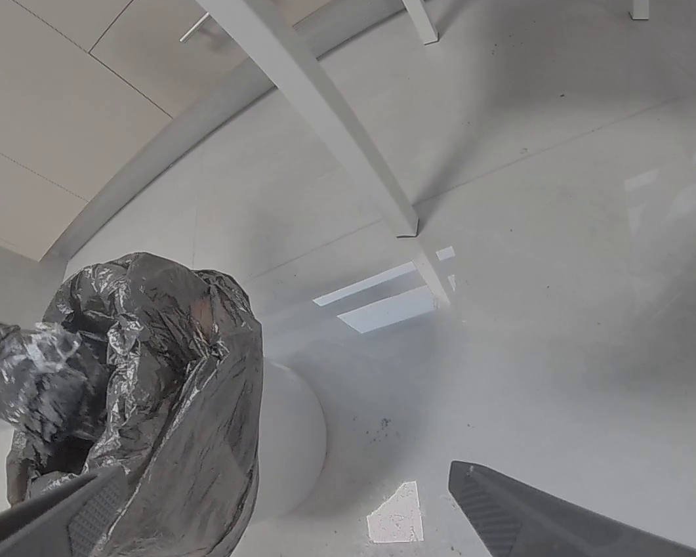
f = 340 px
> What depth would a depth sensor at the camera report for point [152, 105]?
23 inches.
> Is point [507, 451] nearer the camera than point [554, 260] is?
Yes.
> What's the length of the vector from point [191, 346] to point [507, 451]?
11 inches.
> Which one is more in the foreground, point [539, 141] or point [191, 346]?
Point [191, 346].
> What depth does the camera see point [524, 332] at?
12 inches.
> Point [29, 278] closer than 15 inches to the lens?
No.
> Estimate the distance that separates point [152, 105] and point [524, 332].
30 inches.
